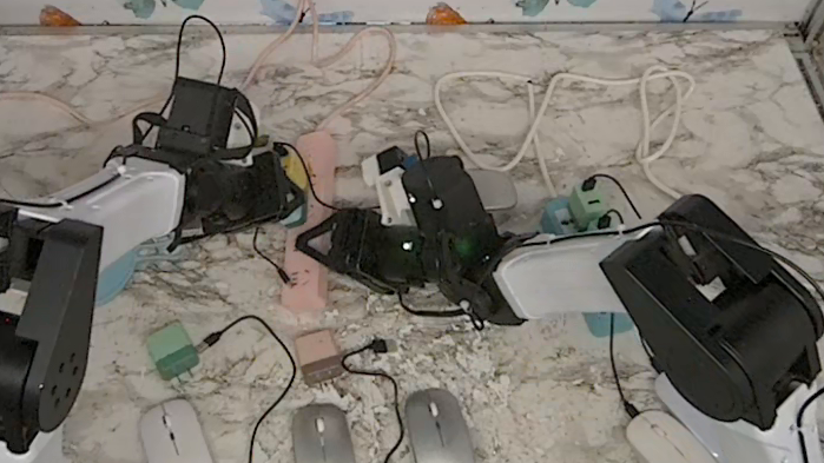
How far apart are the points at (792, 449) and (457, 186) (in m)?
0.332
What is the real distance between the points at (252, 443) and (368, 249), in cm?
22.0
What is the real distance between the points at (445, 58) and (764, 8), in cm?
46.7
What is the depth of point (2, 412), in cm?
51.9
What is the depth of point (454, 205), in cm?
80.7
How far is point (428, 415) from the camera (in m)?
0.875
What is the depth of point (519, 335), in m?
0.948
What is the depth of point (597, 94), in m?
1.169
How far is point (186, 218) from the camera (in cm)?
75.5
